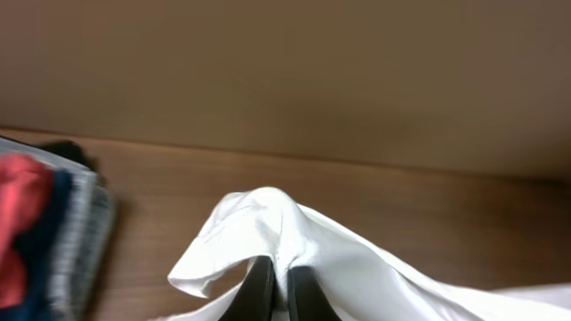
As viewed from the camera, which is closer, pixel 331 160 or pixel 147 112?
pixel 147 112

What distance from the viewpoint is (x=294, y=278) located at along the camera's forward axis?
0.242 feet

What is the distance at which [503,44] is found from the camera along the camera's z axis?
39.0cm

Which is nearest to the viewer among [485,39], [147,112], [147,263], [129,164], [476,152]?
[485,39]

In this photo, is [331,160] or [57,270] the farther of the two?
[331,160]

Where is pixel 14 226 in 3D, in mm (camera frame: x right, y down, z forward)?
(-270, 66, 291)

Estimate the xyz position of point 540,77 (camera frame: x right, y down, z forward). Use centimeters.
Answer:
(38.4, -12.6, 44.5)

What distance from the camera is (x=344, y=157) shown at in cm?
61.9

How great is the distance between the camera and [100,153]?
1.625ft

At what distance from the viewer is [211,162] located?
1.780ft

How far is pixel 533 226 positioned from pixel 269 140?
0.637m

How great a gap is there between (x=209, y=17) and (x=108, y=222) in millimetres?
317

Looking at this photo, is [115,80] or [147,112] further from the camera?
[147,112]

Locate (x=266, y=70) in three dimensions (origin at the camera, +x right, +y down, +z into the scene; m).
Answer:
(-0.026, -0.123, 0.409)

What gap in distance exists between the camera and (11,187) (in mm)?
299

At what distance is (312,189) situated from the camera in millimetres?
567

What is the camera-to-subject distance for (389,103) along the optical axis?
48.1 centimetres

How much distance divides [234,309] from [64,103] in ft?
1.667

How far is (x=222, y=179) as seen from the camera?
0.529 m

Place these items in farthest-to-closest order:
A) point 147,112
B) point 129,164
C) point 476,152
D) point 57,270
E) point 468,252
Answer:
point 476,152, point 468,252, point 129,164, point 147,112, point 57,270

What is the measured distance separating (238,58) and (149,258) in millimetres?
310

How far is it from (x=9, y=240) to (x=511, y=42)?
0.623 metres

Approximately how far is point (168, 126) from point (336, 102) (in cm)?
28.0
